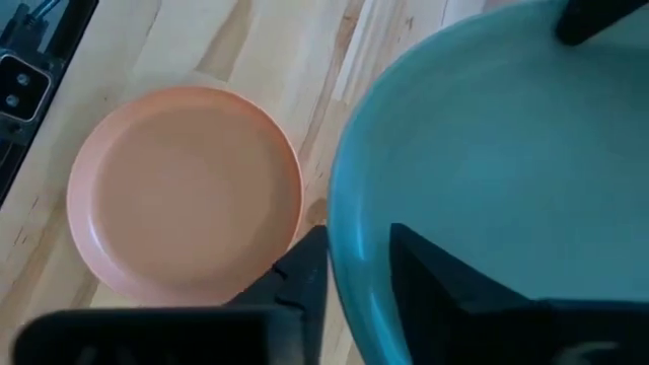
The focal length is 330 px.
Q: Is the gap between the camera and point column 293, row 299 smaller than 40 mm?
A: no
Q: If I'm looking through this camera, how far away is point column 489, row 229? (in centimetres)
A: 13.2 cm
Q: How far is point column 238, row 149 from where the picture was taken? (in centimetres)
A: 29.6 cm
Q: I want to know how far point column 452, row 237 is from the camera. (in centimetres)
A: 12.9 cm
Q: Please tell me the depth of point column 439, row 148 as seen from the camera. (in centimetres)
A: 13.4 cm
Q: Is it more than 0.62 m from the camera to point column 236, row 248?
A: no
